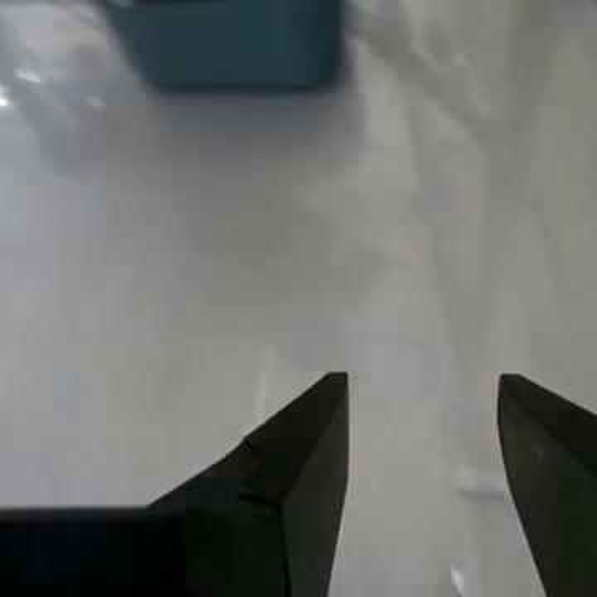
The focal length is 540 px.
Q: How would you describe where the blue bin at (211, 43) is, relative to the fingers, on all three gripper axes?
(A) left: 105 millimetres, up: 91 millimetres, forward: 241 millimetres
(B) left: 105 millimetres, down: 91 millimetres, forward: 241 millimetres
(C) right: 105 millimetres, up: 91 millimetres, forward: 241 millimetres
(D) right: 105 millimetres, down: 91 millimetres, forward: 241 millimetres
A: A
